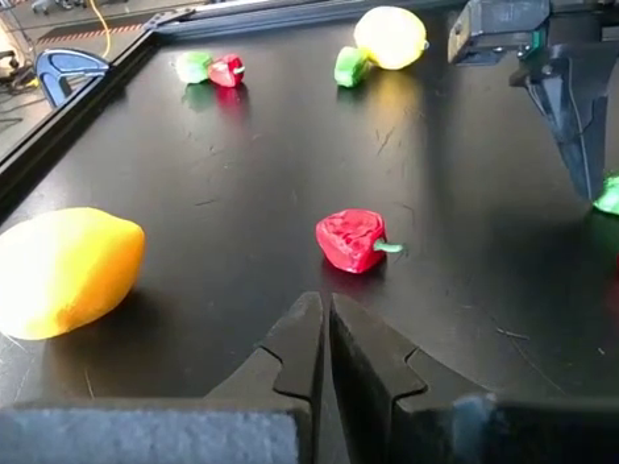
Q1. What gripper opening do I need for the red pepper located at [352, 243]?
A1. Approx. 35 millimeters

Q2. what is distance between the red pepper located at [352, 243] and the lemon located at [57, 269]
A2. Approx. 136 millimeters

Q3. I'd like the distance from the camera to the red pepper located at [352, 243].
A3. Approx. 207 millimeters

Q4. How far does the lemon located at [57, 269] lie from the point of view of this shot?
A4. Approx. 190 millimeters

